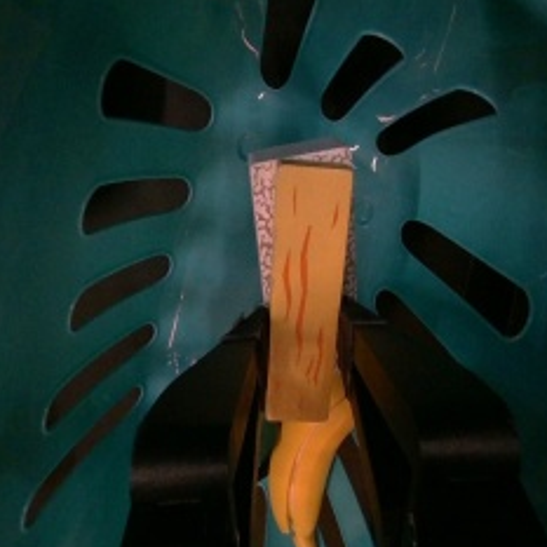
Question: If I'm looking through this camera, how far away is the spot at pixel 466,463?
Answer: roughly 7 cm

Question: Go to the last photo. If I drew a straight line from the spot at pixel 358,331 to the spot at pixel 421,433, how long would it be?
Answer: roughly 4 cm

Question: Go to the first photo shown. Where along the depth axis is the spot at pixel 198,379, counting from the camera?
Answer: roughly 9 cm

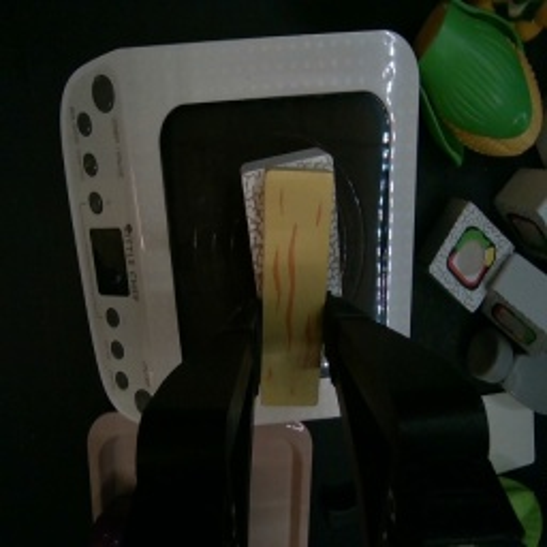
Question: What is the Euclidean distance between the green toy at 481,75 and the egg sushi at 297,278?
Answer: roughly 12 cm

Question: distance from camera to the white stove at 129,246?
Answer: roughly 18 cm

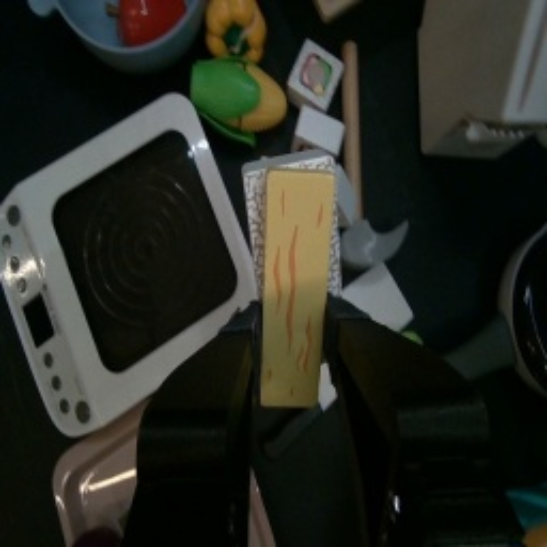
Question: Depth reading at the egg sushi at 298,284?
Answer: roughly 13 cm

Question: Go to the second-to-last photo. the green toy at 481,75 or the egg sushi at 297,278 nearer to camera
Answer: the egg sushi

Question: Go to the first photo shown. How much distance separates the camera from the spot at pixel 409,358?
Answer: roughly 9 cm

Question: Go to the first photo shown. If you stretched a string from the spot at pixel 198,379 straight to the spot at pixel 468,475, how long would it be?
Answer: roughly 6 cm

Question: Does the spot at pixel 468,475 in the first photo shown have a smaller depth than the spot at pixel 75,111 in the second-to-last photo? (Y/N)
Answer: Y

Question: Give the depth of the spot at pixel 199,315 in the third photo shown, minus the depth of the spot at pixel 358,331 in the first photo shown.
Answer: 16 cm

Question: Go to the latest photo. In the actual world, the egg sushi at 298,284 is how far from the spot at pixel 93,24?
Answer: roughly 31 cm

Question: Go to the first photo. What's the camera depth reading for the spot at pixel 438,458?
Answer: roughly 7 cm

